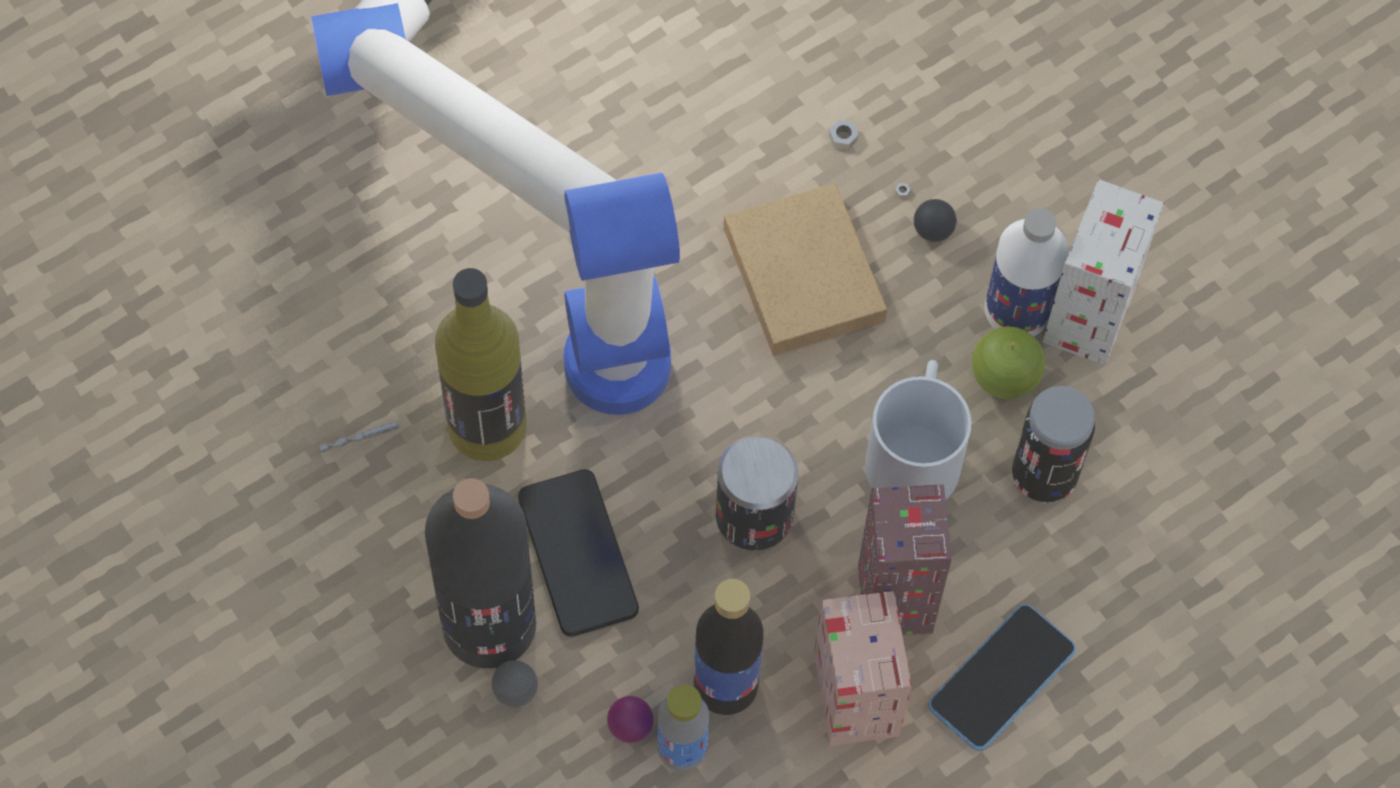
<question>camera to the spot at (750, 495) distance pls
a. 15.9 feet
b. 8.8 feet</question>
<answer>b.</answer>
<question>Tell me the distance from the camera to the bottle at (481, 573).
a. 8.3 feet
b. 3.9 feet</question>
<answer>a.</answer>
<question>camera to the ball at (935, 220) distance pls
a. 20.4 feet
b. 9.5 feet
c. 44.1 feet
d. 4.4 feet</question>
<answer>b.</answer>
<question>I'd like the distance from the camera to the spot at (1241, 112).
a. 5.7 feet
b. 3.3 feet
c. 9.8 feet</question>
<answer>c.</answer>
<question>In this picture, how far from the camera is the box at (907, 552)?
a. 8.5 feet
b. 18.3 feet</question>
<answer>a.</answer>
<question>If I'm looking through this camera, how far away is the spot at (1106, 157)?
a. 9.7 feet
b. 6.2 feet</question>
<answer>a.</answer>
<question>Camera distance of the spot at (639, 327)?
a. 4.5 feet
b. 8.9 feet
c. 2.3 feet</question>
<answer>b.</answer>
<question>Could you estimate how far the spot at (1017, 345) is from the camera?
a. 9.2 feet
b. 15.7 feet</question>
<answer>a.</answer>
